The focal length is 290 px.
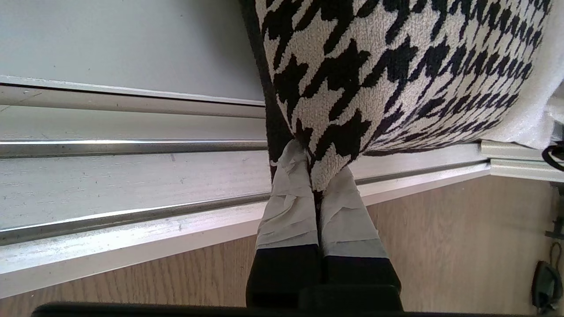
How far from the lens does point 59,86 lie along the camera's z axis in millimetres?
149

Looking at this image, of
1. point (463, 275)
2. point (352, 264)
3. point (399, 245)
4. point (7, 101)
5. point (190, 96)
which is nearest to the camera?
point (352, 264)

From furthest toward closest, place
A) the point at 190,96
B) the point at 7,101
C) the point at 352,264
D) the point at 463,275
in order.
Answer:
1. the point at 463,275
2. the point at 190,96
3. the point at 7,101
4. the point at 352,264

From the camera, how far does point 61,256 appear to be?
6.07 inches

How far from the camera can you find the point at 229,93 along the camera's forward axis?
0.210 m

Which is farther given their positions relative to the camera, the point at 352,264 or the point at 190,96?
the point at 190,96

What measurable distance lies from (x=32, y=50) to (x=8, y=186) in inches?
2.67

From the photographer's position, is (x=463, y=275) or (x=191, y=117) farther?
(x=463, y=275)

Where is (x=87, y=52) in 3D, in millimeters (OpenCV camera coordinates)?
(-106, -59, 154)

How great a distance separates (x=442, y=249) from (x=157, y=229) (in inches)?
26.95

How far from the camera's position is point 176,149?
0.627ft

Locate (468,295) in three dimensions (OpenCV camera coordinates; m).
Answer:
(0.538, 0.387, 0.825)

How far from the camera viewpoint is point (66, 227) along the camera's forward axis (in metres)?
0.157

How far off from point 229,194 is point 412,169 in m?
0.284

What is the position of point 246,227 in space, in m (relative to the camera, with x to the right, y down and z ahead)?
(-0.029, 0.052, 0.229)

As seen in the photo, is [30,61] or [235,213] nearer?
[30,61]

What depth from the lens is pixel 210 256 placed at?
282 mm

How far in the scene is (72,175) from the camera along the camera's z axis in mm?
156

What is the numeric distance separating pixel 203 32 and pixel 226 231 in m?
0.141

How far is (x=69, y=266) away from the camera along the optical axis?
6.18 inches

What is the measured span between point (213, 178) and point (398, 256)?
0.449m

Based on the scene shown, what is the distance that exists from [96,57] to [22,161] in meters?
0.065

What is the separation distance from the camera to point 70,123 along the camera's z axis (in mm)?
153
